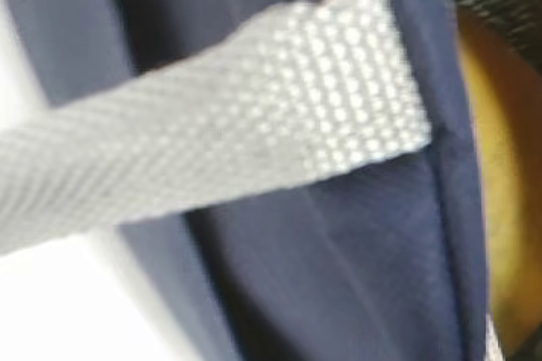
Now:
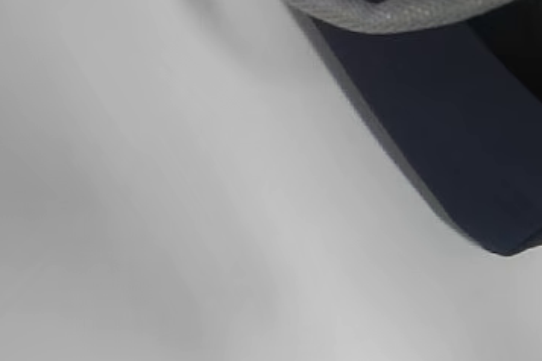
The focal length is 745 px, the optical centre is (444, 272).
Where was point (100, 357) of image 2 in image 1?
out of view
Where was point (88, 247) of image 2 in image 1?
out of view
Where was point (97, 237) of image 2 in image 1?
out of view
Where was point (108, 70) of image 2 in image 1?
out of view
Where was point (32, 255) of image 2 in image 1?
out of view
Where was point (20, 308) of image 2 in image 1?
out of view
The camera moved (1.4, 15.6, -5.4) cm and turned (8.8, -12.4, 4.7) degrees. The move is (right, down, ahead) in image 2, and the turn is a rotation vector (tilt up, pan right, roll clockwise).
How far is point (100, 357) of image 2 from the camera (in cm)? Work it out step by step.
Same point in image 1: out of view, so can't triangulate
Estimated depth ≈ 31.9 cm
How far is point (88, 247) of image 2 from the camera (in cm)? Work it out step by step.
Same point in image 1: out of view, so can't triangulate
Estimated depth ≈ 32.5 cm
